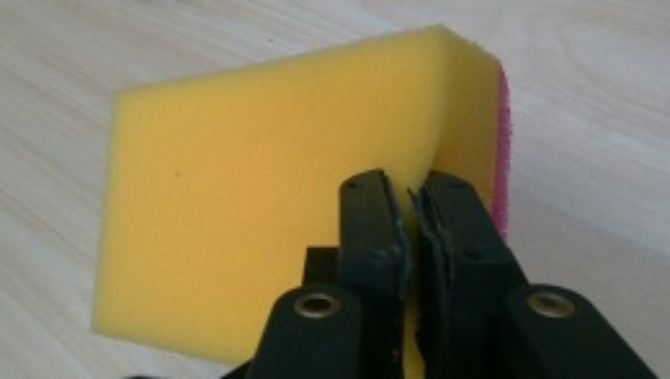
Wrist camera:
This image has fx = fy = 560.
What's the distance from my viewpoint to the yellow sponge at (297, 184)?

5.1 inches

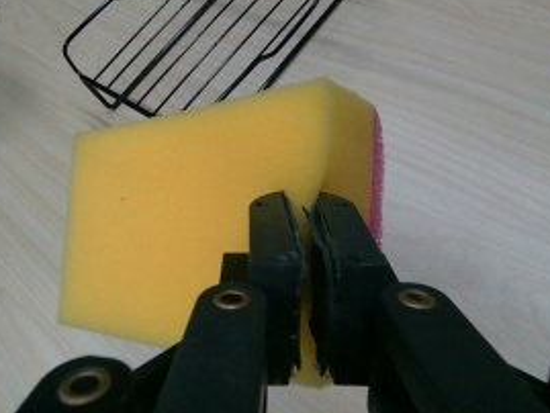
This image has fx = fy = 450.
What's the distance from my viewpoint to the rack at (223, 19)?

14.4 inches

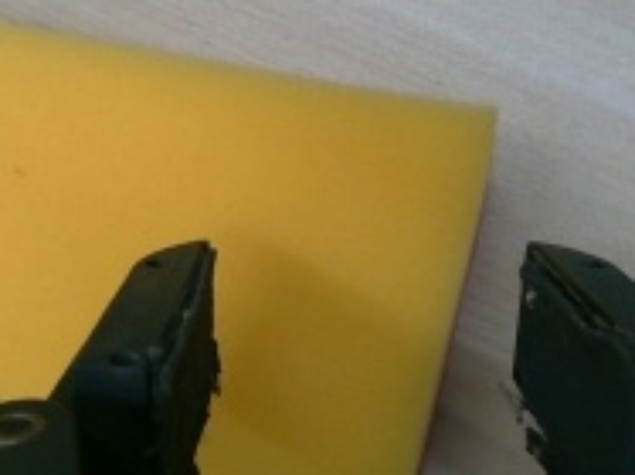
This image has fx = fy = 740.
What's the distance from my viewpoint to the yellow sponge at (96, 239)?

4.6 inches

